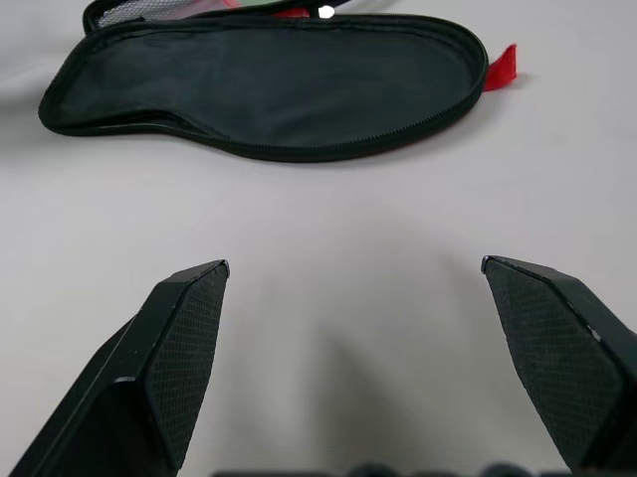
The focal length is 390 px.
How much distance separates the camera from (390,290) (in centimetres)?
14.5

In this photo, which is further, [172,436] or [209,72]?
[209,72]

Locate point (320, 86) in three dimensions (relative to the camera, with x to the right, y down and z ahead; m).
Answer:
(0.005, -0.091, 0.236)

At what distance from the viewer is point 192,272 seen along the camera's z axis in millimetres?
88

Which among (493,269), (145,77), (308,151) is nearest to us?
(493,269)

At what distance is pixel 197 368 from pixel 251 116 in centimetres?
17.4

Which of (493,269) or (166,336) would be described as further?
(493,269)

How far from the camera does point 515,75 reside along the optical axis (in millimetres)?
226

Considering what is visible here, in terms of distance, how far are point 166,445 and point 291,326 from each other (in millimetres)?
78

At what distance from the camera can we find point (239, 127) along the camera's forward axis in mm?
219

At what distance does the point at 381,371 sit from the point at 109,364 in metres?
0.090

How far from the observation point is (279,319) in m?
0.142

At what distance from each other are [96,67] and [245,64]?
11.2 cm

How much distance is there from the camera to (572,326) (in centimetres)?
6.7

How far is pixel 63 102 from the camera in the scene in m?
0.260

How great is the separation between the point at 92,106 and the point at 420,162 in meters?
0.210

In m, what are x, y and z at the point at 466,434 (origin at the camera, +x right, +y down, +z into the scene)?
(0.043, 0.055, 0.109)

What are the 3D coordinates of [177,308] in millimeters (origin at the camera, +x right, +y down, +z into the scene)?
(-25, 13, 71)

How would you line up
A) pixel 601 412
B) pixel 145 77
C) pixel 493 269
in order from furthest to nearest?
pixel 145 77
pixel 493 269
pixel 601 412

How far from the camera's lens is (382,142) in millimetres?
192

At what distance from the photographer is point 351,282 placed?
150 millimetres

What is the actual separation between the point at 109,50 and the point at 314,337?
0.913 ft

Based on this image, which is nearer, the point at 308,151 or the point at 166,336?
the point at 166,336
